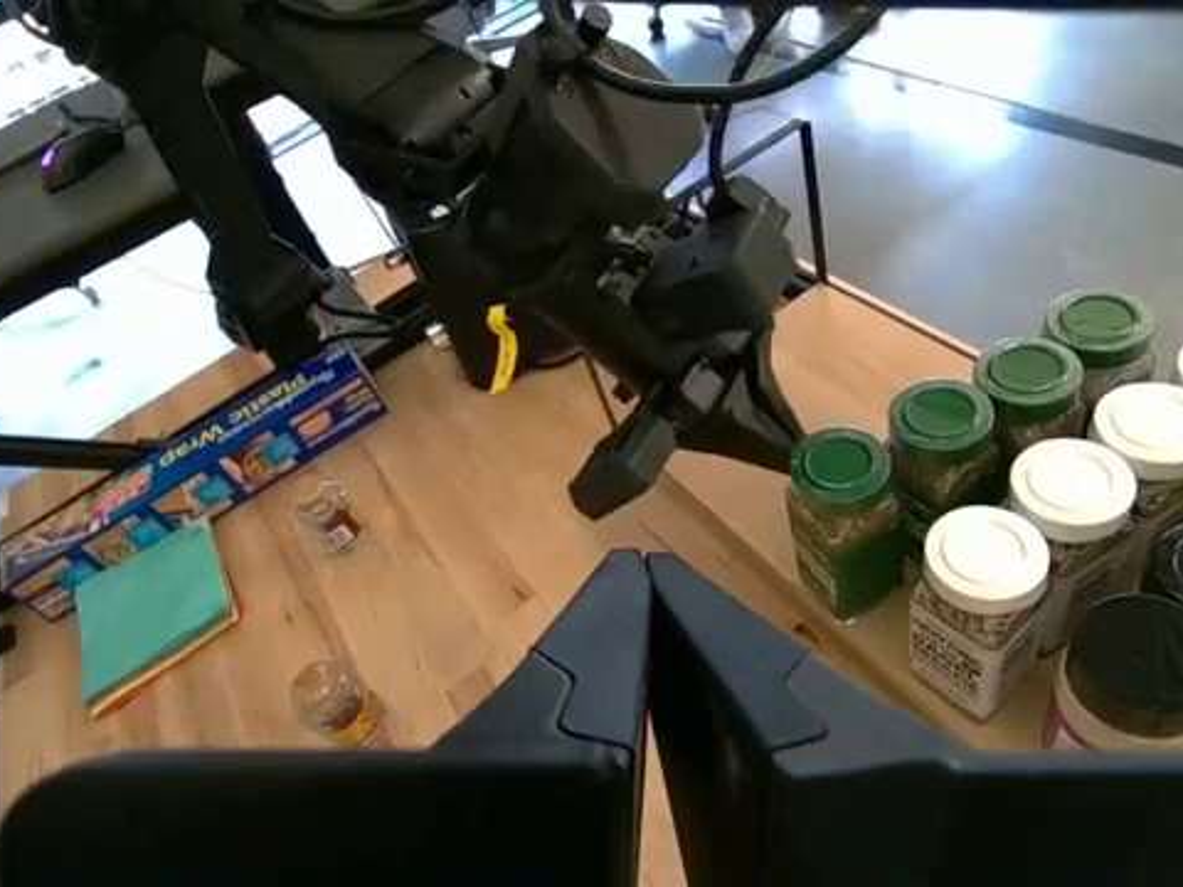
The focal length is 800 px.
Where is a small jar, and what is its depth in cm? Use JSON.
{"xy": [1142, 673], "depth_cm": 26.8}
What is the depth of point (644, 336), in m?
0.37
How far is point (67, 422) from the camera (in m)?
2.55
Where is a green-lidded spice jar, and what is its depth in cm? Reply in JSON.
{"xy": [841, 503], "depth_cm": 35.4}
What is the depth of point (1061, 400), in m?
0.35
